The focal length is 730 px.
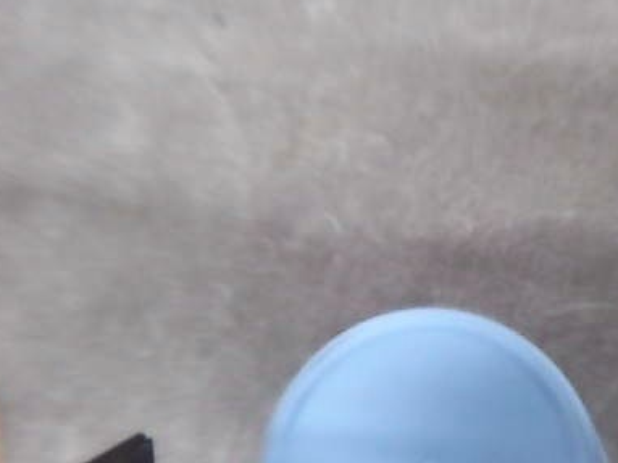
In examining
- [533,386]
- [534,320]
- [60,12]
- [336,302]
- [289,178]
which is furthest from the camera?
[60,12]

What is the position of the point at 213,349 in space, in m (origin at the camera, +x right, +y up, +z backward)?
(-0.032, -0.040, -0.250)

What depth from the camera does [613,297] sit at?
8.64 inches

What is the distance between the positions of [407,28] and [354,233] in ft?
0.268

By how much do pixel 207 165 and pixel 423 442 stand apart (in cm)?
17.8

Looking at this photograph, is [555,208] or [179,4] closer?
[555,208]

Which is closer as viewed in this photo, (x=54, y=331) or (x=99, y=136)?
(x=54, y=331)

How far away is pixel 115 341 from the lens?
26.0cm

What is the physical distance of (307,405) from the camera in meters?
0.125

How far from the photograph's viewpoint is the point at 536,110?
24.8 cm

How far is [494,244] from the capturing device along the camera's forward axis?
0.236m

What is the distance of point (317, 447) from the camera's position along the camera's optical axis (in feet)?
0.397

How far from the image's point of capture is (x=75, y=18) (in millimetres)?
315

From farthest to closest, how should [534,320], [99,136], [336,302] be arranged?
[99,136] > [336,302] > [534,320]

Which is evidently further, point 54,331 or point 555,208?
point 54,331

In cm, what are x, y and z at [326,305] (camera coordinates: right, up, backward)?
(0.6, -2.5, -24.4)

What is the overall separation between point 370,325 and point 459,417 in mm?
23

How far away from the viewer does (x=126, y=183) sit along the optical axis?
0.282m

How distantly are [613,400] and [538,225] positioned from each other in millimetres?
61

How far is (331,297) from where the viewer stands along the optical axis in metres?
0.245

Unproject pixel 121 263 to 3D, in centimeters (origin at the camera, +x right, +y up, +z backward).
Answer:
(-6.6, -1.2, -27.0)

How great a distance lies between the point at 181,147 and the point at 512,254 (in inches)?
5.06
